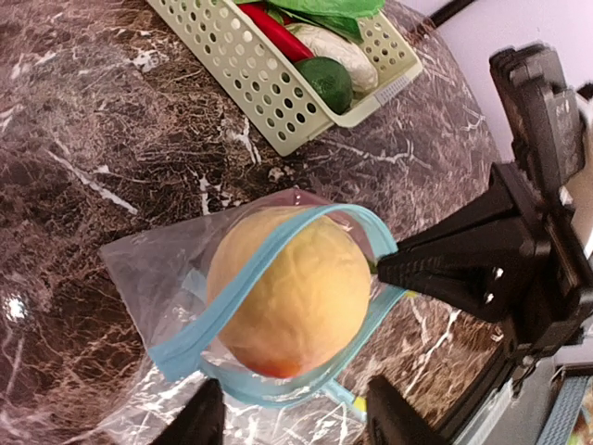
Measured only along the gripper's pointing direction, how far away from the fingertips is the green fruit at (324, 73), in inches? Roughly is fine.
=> 8 inches.
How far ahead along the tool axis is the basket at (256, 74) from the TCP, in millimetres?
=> 194 millimetres.
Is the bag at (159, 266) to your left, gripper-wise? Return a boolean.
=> True
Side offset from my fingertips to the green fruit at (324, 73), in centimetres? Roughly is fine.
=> Right by 3 centimetres.
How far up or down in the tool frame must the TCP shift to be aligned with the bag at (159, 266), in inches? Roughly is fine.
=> Down by 1 inch.
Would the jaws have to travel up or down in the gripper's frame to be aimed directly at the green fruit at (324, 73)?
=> Up.
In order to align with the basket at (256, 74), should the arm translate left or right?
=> Left.
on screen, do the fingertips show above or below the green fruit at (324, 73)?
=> In the camera image, the fingertips are below the green fruit at (324, 73).
